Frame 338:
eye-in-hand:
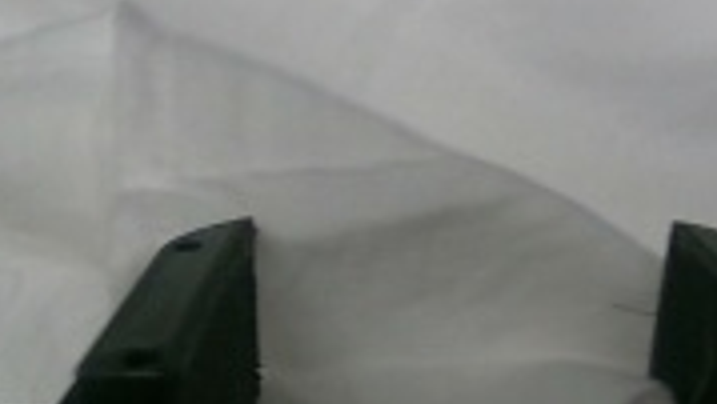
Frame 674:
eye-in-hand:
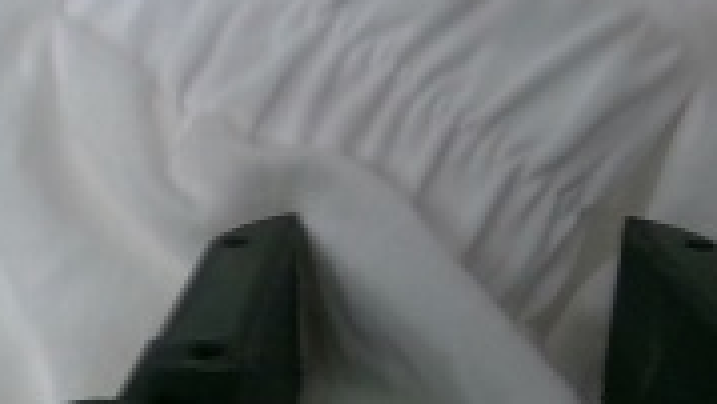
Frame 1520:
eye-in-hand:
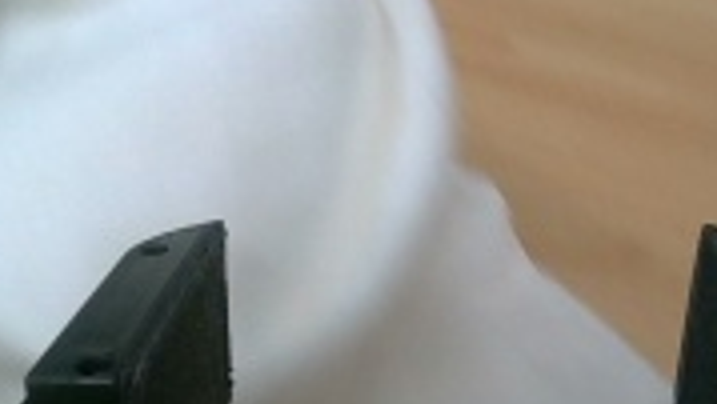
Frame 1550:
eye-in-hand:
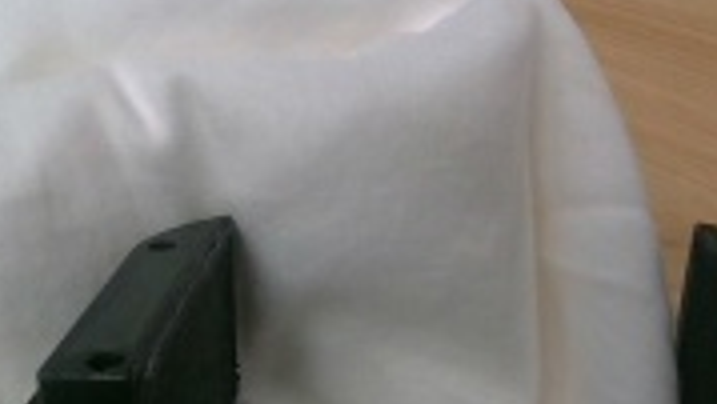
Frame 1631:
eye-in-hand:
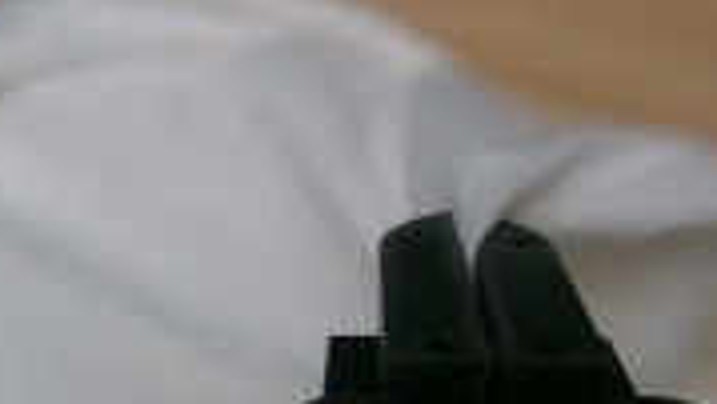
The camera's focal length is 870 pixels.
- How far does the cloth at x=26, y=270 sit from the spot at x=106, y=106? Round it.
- 0.05 m
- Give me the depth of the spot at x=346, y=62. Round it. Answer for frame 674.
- 0.13 m
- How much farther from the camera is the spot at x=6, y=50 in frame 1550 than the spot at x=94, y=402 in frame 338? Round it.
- 0.08 m
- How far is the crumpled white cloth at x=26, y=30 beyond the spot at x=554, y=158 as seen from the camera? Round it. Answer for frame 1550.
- 0.03 m
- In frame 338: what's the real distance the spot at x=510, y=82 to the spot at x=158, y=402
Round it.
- 0.11 m
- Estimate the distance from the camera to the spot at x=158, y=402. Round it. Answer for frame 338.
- 0.07 m
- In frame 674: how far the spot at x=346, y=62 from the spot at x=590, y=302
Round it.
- 0.05 m
